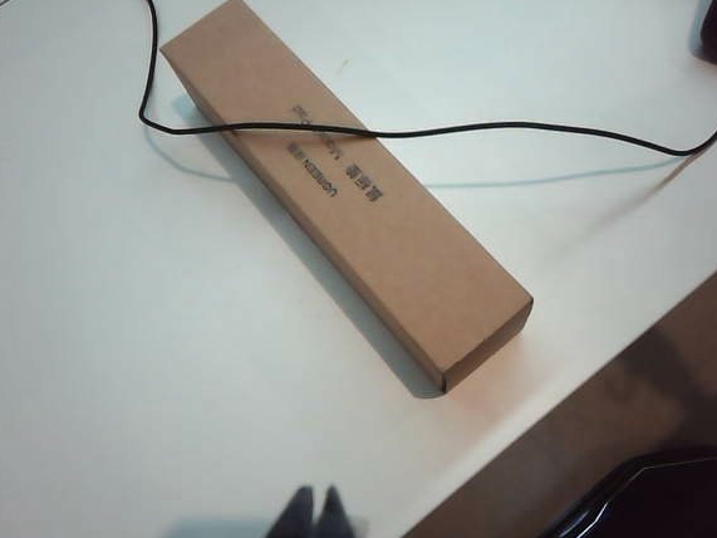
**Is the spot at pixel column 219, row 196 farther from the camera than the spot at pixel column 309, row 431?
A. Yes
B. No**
A.

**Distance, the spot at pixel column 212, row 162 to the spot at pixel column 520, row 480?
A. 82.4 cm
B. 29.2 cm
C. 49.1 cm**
A.

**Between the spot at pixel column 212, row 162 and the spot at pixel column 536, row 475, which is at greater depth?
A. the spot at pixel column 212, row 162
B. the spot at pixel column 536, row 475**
B.

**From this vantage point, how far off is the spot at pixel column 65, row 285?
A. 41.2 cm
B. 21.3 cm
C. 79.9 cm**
A.

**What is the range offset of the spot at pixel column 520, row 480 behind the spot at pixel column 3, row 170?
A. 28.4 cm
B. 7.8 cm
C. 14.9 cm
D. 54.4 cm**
D.

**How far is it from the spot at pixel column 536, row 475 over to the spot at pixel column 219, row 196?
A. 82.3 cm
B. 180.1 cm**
A.

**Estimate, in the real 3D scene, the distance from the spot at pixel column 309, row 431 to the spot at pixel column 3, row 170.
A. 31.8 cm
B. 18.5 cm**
A.

